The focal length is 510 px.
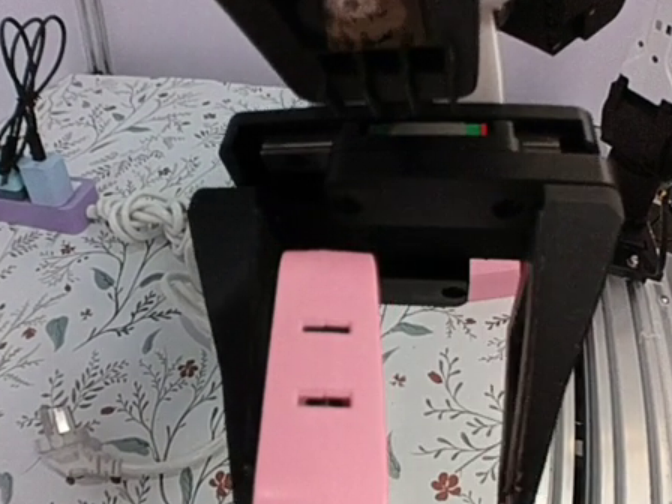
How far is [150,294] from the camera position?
0.380 meters

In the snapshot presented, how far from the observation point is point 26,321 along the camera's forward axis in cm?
35.1

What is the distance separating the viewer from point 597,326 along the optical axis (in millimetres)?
375

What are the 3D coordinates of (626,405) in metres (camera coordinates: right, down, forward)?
(0.211, 0.108, 0.318)

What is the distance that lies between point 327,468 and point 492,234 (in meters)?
0.088

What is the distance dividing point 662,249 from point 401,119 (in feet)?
1.449

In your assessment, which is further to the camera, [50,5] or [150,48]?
[150,48]

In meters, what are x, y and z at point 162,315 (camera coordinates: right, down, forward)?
(-0.129, 0.047, 0.365)

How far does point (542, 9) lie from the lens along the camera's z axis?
0.574 feet

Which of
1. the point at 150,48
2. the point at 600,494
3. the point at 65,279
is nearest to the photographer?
the point at 600,494

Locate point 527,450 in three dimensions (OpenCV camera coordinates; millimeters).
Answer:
(42, 42, 99)

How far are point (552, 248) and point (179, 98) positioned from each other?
63.3 centimetres

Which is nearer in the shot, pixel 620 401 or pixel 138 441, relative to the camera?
pixel 138 441

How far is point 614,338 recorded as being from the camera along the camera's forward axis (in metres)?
0.365

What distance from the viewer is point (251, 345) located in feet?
0.373

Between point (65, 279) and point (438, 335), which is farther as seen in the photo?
point (65, 279)

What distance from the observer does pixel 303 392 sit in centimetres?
6.7

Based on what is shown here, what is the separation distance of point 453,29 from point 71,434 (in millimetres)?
284

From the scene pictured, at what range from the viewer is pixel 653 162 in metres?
0.395

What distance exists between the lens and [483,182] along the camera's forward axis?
0.111m

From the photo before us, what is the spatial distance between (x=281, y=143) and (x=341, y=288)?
0.219 ft

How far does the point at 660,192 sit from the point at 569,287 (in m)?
0.521

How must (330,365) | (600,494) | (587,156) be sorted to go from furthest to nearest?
(600,494) > (587,156) > (330,365)
